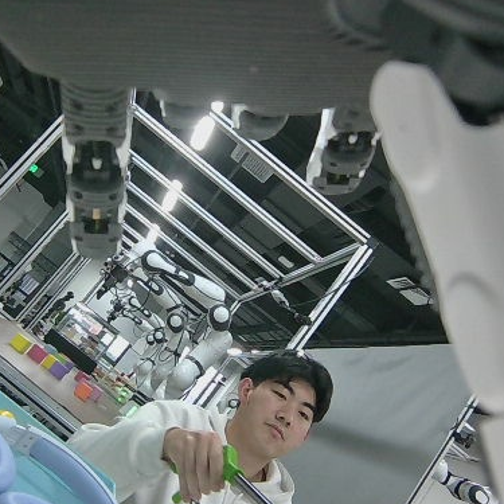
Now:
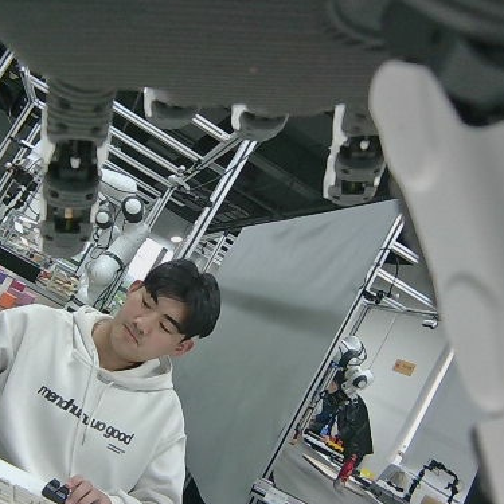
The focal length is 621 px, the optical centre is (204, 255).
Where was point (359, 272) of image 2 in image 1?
[448, 412]
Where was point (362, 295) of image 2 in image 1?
[452, 436]
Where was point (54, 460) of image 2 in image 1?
out of view
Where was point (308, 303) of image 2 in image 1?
[388, 436]
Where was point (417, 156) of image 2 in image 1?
on the gripper
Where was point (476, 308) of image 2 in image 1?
on the gripper
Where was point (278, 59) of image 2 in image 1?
on the gripper
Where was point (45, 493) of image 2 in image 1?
out of view
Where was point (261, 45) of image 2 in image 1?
on the gripper
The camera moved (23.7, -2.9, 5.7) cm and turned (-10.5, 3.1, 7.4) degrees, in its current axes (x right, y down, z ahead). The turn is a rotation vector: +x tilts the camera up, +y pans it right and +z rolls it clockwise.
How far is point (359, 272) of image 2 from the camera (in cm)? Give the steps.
Match in image 1: (448, 412)
Lens distortion: small
Corrected for the turn = (448, 412) rotated by (10.5, -3.1, -7.4) degrees = (415, 265)
Parallax in x = 415 - 359 = 56 px
Pixels from centre = 415 - 204 = 211 px
Depth = (focal length * move right - pixels from centre * move ahead) / parallax = (621 * 23.7 - 211 * 5.7) / 56 = (14717.7 - 1202.7) / 56 = 13515 / 56 = 241.3 cm
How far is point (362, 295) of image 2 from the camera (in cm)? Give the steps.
Match in image 1: (452, 436)
Lens distortion: small
Corrected for the turn = (452, 436) rotated by (10.5, -3.1, -7.4) degrees = (420, 286)
Parallax in x = 420 - 362 = 58 px
Pixels from centre = 420 - 204 = 216 px
Depth = (focal length * move right - pixels from centre * move ahead) / parallax = (621 * 23.7 - 216 * 5.7) / 58 = (14717.7 - 1231.2) / 58 = 13486.5 / 58 = 232.5 cm
